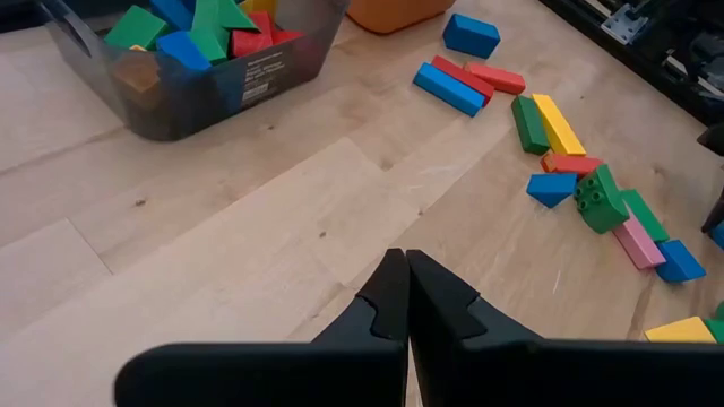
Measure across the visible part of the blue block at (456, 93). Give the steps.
Actual size ≈ 7.6 cm
Edges: (418, 71), (481, 108)
Apparent size = √((481 − 418)² + (108 − 71)²) = 73 px
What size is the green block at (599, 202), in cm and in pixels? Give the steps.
Actual size ≈ 5.3 cm
Edges: (588, 177), (611, 228)
Apparent size = √((611 − 588)² + (228 − 177)²) = 56 px
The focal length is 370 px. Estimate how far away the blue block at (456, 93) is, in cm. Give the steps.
Distance = focal length × actual size / apparent size = 370 × 7.6 / 73 = 38.5 cm
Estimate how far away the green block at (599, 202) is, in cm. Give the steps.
Distance = focal length × actual size / apparent size = 370 × 5.3 / 56 = 35.0 cm
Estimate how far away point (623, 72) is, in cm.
57.8
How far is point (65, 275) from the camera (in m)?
0.198
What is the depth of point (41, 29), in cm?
27.7
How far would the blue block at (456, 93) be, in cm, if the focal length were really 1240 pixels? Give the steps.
Distance = focal length × actual size / apparent size = 1240 × 7.6 / 73 = 129.1 cm
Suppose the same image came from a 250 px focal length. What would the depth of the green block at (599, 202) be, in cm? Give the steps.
Distance = focal length × actual size / apparent size = 250 × 5.3 / 56 = 23.7 cm
